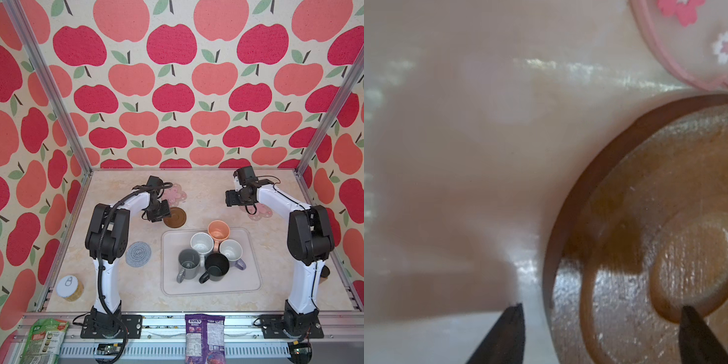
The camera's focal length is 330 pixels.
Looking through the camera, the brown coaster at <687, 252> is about 4.1 in away.
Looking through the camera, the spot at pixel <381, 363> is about 4.3 in away.
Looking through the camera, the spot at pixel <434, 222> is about 3.7 in away.
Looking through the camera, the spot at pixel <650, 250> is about 4.0 in away.
